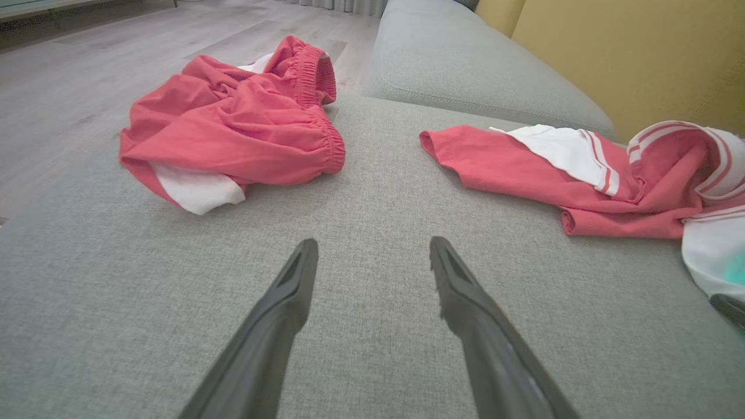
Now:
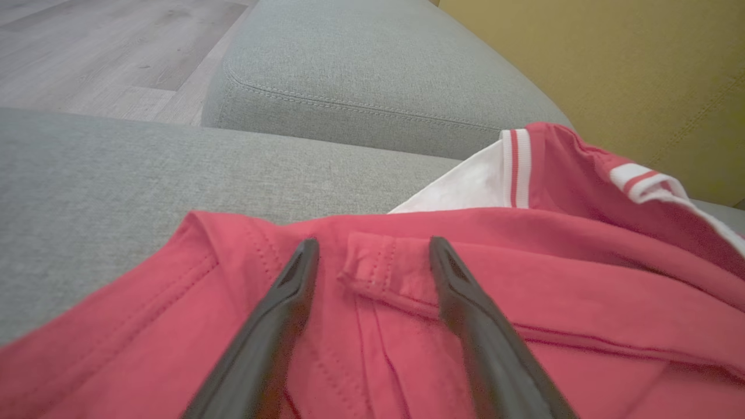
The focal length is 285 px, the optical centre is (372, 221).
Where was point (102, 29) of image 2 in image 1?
[250, 61]
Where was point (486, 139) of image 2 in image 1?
[540, 120]
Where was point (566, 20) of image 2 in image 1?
[612, 46]
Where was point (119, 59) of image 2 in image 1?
hidden
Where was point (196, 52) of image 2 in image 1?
hidden
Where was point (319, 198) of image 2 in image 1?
[457, 118]
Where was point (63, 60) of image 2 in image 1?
hidden
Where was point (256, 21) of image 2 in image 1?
[391, 53]
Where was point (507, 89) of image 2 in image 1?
[557, 93]
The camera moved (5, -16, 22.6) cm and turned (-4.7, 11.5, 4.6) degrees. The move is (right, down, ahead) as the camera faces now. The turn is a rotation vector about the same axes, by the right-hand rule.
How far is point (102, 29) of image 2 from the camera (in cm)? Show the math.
In image 1: (250, 61)
Lens distortion: too large to triangulate
Estimated depth ≈ 104.6 cm
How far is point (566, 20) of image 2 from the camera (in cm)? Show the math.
In image 1: (612, 46)
Lens distortion: too large to triangulate
Estimated depth ≈ 53.4 cm
